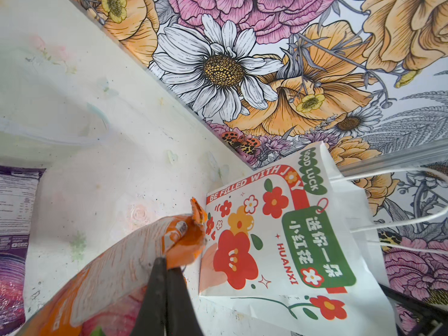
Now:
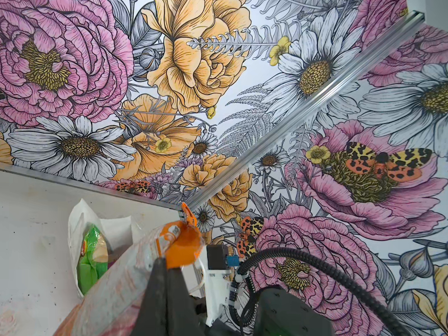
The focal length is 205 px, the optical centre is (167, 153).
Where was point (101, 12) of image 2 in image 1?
out of view
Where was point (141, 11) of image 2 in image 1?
out of view
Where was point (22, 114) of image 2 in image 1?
[192, 5]
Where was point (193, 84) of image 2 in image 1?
[420, 25]
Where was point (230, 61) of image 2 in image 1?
out of view
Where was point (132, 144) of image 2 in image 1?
[279, 88]
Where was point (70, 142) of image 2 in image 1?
[216, 61]
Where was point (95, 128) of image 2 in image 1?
[254, 52]
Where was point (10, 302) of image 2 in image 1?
[144, 198]
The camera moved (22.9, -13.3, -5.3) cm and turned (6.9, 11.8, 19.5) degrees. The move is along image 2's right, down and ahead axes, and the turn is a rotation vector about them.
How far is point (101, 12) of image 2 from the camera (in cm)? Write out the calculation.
Match in image 1: out of view, so can't triangulate
Depth by eye ≈ 40.5 cm
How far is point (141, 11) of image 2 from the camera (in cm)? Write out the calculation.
Match in image 1: out of view, so can't triangulate
Depth by eye ≈ 42.1 cm
